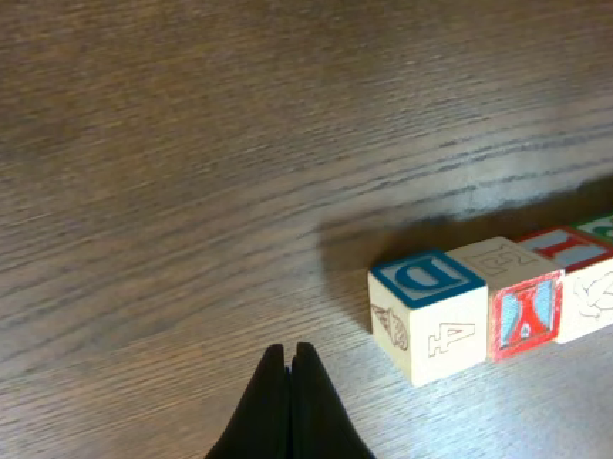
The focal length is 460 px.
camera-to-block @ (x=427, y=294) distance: 14.9 centimeters
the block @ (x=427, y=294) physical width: 4.4 centimeters
